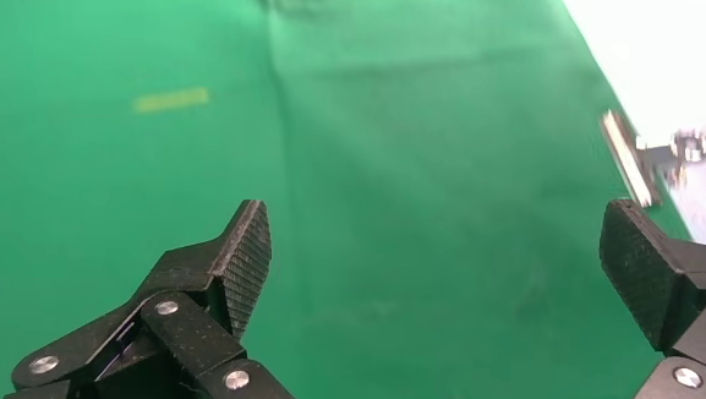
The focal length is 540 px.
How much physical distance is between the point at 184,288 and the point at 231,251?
16 mm

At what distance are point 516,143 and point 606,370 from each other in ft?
0.507

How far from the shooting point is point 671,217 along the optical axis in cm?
32.6

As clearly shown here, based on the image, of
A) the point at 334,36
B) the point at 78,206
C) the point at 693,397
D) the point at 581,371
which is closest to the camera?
the point at 693,397

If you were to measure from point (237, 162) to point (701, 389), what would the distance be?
1.020 ft

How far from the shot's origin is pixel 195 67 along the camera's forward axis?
1.306 feet

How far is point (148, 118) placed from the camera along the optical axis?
0.374 metres

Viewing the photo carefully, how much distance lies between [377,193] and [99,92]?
0.210m

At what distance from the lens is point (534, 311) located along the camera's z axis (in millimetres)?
295

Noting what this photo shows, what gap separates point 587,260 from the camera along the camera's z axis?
1.016 feet

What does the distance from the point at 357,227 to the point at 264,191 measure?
6.4 centimetres

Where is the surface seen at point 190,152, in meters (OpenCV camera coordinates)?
(-0.105, -0.031, 0.358)

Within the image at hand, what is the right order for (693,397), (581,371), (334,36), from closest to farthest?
(693,397) → (581,371) → (334,36)

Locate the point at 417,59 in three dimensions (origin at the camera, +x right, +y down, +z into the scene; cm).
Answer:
(4.9, -10.6, 39.9)

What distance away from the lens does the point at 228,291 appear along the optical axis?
119 millimetres

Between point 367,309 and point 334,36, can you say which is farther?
point 334,36

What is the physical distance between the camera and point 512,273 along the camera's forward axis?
30.7 centimetres

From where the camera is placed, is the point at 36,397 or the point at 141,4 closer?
the point at 36,397

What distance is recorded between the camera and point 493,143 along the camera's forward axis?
356 mm

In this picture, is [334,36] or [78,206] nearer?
[78,206]

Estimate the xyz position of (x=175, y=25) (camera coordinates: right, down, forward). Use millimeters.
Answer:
(-136, -135, 423)

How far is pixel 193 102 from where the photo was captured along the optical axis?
1.248 ft

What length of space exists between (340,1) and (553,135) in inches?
8.03
